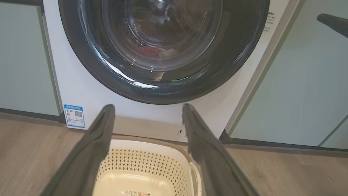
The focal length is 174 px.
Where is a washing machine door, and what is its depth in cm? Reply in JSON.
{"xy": [245, 37], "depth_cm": 42.9}
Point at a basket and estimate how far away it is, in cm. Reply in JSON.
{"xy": [140, 160], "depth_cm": 57.3}
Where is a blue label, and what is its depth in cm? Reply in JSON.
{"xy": [74, 117], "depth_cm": 66.9}
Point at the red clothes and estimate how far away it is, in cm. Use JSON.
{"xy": [151, 51], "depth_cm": 51.5}
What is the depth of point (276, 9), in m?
0.419
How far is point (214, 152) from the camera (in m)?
0.072
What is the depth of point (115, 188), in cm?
54.5
